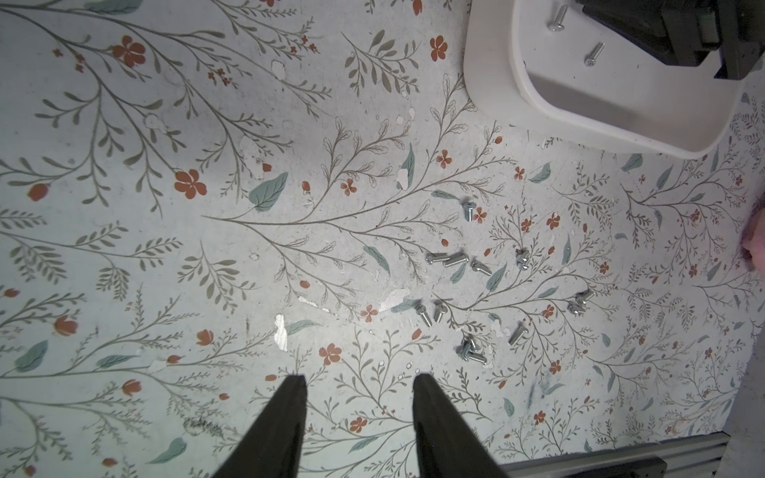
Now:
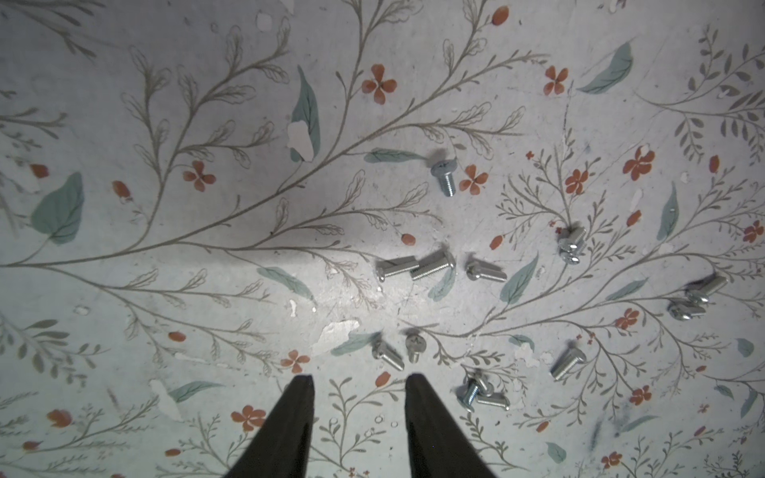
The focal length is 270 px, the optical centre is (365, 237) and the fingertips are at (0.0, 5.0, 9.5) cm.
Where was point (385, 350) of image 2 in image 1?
[423, 312]
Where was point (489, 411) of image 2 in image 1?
[474, 367]
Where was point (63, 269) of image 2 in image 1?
[254, 228]
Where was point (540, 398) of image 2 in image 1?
[502, 361]
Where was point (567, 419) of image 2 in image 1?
[516, 380]
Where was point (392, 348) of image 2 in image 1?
[426, 312]
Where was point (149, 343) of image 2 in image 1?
[286, 286]
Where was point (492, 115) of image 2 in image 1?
[491, 184]
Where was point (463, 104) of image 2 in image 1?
[479, 176]
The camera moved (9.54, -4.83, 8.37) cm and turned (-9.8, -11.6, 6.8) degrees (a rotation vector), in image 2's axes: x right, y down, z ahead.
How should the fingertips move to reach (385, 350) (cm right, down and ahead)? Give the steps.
Match in image 1: (423, 312)
Lens distortion: small
With the camera's turn undone = (423, 312) rotated by (9.8, 11.6, -6.8) degrees = (487, 257)
Parallax in x = 487 - 385 = 102 px
Pixels from centre = 487 - 365 = 122 px
Depth = (focal length * move right - pixels from centre * move ahead) / parallax = (270 * 9.54 - 122 * 8.37) / 102 = (2575.8 - 1021.14) / 102 = 1554.66 / 102 = 15.2 cm
Right of the camera ≈ 1.1 cm
Down from the camera ≈ 6.0 cm
From the fingertips = (right, down, depth) - fingertips = (1.1, 6.0, 15.2) - (0.0, 5.0, 9.5) = (1.1, 1.0, 5.7) cm
Between the fingers? no
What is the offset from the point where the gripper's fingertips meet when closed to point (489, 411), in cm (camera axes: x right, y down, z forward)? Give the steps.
Match in image 1: (474, 367)
Lens distortion: small
With the camera's turn undone = (474, 367) rotated by (9.8, 11.6, -6.8) degrees = (548, 308)
Parallax in y = 308 - 411 = -103 px
Pixels from centre = 308 - 237 = 71 px
Depth = (focal length * move down - pixels from centre * move ahead) / parallax = (270 * (-4.83) - 71 * 8.37) / (-103) = (-1304.1 - 594.27) / (-103) = -1898.37 / (-103) = 18.4 cm
Right of the camera ≈ 8.5 cm
Down from the camera ≈ 11.2 cm
From the fingertips = (right, down, depth) - fingertips = (8.5, 11.2, 18.4) - (0.0, 5.0, 9.5) = (8.5, 6.2, 8.9) cm
Between the fingers? no
